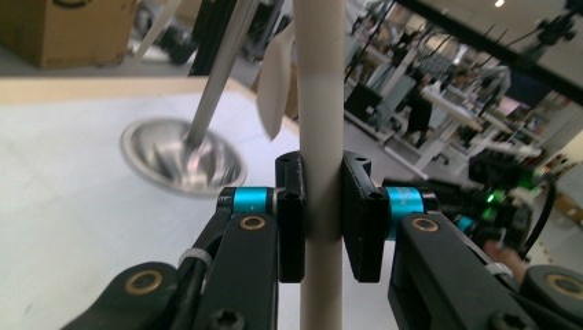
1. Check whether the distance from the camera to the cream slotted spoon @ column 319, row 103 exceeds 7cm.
Yes.
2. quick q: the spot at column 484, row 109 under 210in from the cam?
Yes.
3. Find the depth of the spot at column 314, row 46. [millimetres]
Looks like 88mm.
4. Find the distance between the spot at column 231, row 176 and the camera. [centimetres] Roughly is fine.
Roughly 36cm from the viewpoint.
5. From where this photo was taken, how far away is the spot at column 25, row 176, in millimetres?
It's roughly 237mm from the lens.
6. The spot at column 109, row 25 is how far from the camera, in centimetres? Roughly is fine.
About 158cm.
